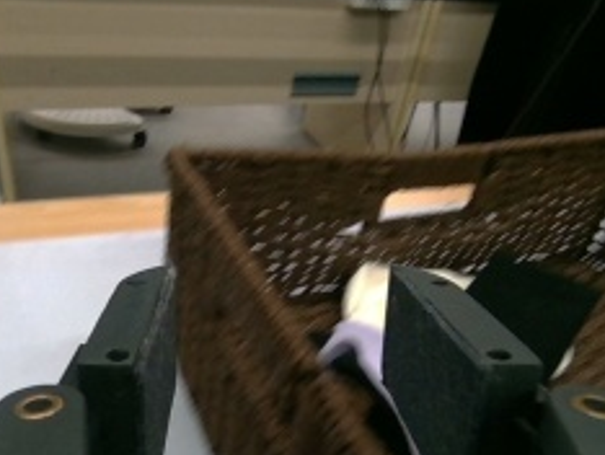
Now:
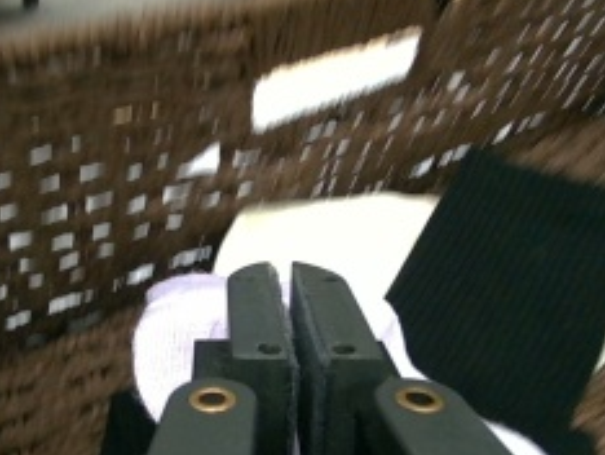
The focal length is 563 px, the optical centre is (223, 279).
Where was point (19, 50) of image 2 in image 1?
[297, 155]
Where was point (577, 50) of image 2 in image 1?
[565, 215]
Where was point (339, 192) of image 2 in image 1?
[419, 265]
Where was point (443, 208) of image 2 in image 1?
[479, 279]
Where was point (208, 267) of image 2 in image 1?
[337, 294]
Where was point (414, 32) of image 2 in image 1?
[470, 186]
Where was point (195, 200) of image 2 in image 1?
[344, 248]
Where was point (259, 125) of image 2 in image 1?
[383, 216]
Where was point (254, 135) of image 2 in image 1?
[379, 221]
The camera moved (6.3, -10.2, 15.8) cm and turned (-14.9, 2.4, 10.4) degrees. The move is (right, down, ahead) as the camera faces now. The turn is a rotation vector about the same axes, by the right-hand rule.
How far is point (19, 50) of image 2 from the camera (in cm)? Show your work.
Match in image 1: (297, 155)
Lens distortion: small
Without the rotation = (297, 155) rotated by (14.9, -2.4, -10.4) degrees = (239, -21)
Shift in x = 239 - 19 = 220 px
Pixels from centre = 239 - 223 = 16 px
Depth = (focal length · move right - pixels from centre · move ahead) / shift = (563 · 6.3 - 16 · 15.8) / 220 = (3546.9 - 252.8) / 220 = 3294.1 / 220 = 15.0 cm
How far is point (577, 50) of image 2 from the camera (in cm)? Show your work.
Match in image 1: (565, 215)
Lens distortion: small
Without the rotation = (565, 215) rotated by (14.9, -2.4, -10.4) degrees = (528, -1)
Shift in y = -1 - 50 = -51 px
Pixels from centre = -1 - 279 = -280 px
Depth = (focal length · move down - pixels from centre · move ahead) / shift = (563 · (-10.2) - (-280) · 15.8) / (-51) = (-5742.6 - (-4424)) / (-51) = -1318.6 / (-51) = 25.9 cm
